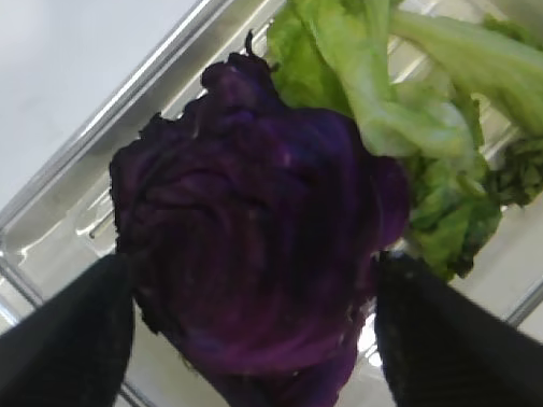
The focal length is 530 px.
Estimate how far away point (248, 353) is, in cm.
17.7
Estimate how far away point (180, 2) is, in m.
0.204
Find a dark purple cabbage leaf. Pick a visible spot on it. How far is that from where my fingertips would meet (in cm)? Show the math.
Where the fingertips would meet: pixel (255, 289), depth ≈ 12.1 cm
Dark purple cabbage leaf: pixel (255, 204), depth ≈ 16.4 cm
Ahead = object depth - fingertip depth = 16.4 - 12.1 = 4.3 cm
Right of the fingertips ≈ 0.0 cm
Down from the fingertips ≈ -1.7 cm
Total distance = sqrt(ahead^2 + right^2 + down^2) = sqrt(4.3^2 + 0.0^2 + (-1.7)^2) = 4.6 cm
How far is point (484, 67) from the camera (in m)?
0.187
